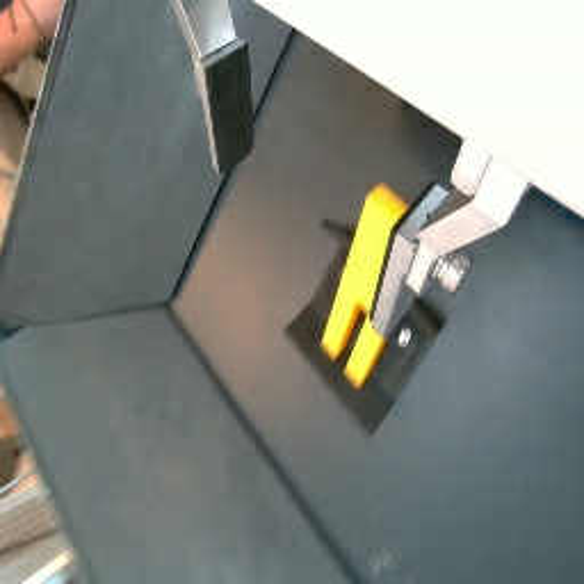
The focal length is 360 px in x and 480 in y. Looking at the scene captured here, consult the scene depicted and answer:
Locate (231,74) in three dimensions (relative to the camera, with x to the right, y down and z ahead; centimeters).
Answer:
(-2.1, -6.4, 13.9)

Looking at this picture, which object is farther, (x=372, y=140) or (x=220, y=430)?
(x=220, y=430)

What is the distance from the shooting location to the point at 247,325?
0.45 metres

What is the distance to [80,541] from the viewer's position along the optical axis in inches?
15.21

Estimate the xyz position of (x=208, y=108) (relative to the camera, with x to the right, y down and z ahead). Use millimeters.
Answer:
(-31, -55, 142)

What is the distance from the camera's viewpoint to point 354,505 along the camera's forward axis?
0.39 m

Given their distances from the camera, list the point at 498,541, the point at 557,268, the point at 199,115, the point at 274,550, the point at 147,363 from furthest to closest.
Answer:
the point at 147,363, the point at 199,115, the point at 274,550, the point at 498,541, the point at 557,268

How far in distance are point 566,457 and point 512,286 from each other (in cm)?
11.5

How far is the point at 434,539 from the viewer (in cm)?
34.8

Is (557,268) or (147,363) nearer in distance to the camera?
(557,268)

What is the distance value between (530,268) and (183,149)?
37.9 cm

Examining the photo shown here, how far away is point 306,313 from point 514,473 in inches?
8.78

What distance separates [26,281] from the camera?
1.546ft

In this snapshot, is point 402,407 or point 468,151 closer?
point 468,151

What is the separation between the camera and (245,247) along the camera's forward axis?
17.65 inches

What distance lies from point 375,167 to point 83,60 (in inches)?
13.05

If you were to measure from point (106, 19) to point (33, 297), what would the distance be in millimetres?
291

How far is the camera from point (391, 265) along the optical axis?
124 mm

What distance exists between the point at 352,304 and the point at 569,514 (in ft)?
0.73

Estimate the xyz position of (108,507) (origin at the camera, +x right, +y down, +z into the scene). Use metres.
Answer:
(-0.201, 0.184, 0.400)

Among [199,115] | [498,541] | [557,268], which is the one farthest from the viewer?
[199,115]

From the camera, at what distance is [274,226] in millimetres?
427

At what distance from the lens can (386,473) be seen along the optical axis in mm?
370
